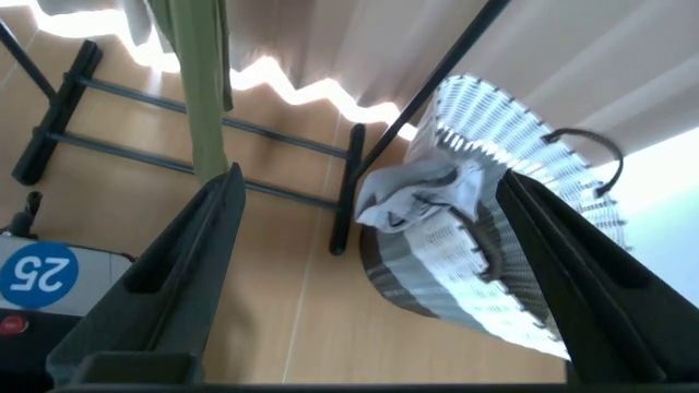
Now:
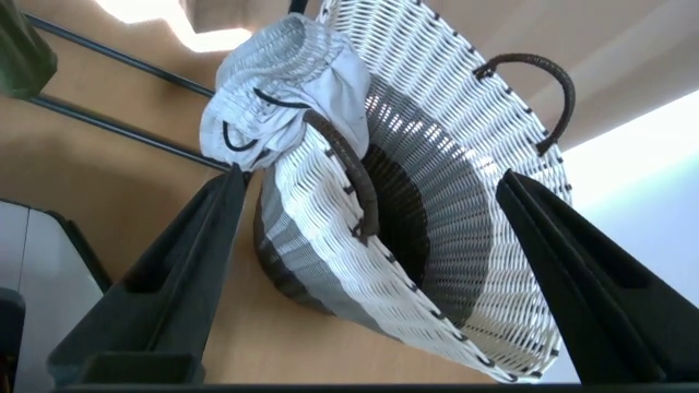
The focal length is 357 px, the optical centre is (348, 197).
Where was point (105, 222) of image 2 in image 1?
[258, 257]
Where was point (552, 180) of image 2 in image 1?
[606, 216]
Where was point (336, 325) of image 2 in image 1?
[430, 322]
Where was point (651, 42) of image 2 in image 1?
[679, 82]
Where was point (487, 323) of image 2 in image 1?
hidden
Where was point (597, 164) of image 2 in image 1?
[638, 174]
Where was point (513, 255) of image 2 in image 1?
hidden
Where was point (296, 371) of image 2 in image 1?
[405, 358]
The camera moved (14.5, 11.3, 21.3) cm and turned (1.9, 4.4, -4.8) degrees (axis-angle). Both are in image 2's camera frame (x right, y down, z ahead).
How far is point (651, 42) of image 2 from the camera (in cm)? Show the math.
Match in image 1: (679, 82)
Lens distortion: small
Corrected for the turn = (679, 82) rotated by (-1.9, -4.4, 4.8) degrees = (636, 127)
Parallax in y = 127 - 42 = 85 px
Pixels from centre = 127 - 197 = -70 px
Depth = (focal length * move down - pixels from centre * move ahead) / parallax = (357 * 11.3 - (-70) * 21.3) / 85 = (4034.1 - (-1491)) / 85 = 5525.1 / 85 = 65.0 cm
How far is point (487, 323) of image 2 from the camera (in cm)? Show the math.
Match in image 1: hidden, so can't triangulate
Depth by eye ≈ 50.0 cm
